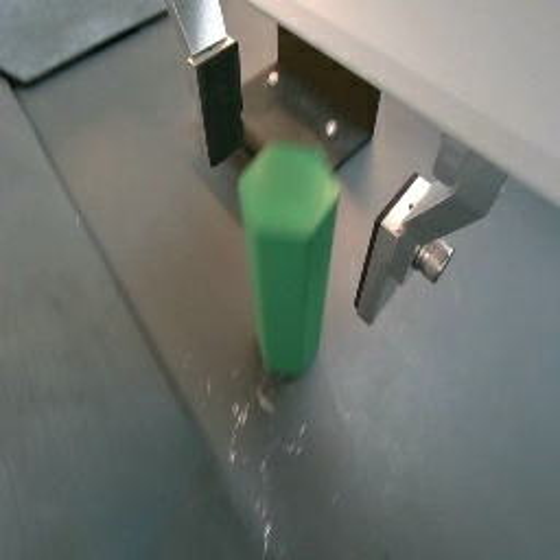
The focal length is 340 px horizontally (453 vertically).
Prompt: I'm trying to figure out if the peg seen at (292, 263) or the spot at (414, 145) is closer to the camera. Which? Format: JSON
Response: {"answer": "peg seen at (292, 263)"}

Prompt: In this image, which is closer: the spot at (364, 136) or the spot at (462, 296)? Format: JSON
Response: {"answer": "spot at (462, 296)"}

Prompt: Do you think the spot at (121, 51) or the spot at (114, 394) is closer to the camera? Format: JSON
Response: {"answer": "spot at (114, 394)"}

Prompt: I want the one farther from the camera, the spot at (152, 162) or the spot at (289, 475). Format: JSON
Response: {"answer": "spot at (152, 162)"}

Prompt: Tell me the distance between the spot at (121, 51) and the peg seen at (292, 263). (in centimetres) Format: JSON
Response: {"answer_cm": 34.7}

